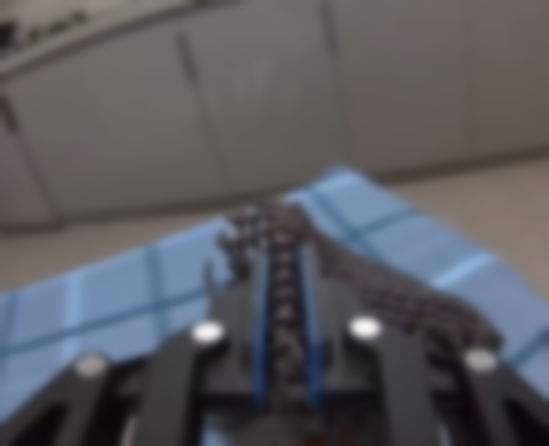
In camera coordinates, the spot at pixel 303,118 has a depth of 1132 mm.
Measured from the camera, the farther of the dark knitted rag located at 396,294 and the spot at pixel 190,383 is the dark knitted rag located at 396,294.
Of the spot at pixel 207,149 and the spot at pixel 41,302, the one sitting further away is the spot at pixel 207,149.
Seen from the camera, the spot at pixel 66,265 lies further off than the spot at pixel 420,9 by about 414 mm.
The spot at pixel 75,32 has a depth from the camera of 985 mm.
